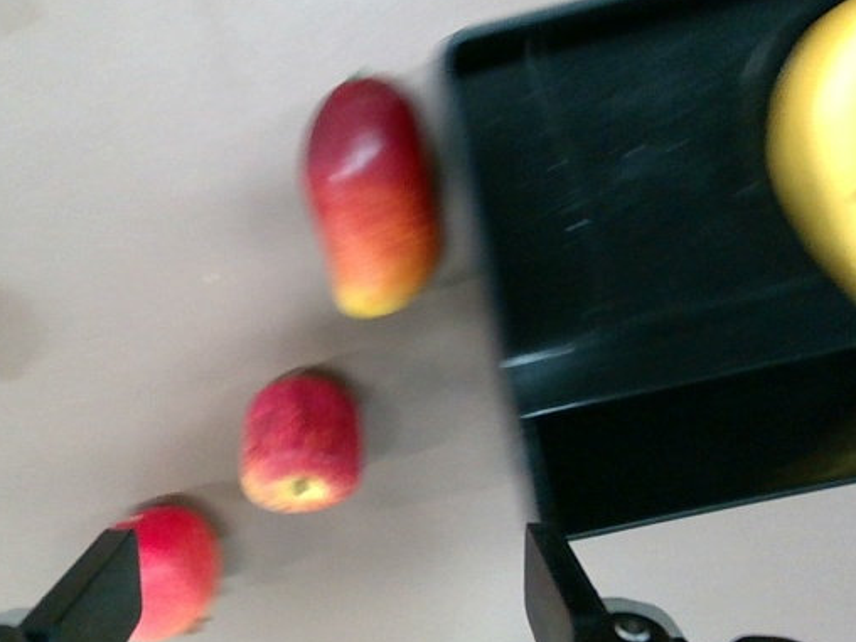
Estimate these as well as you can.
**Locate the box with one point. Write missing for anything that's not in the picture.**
(642, 238)

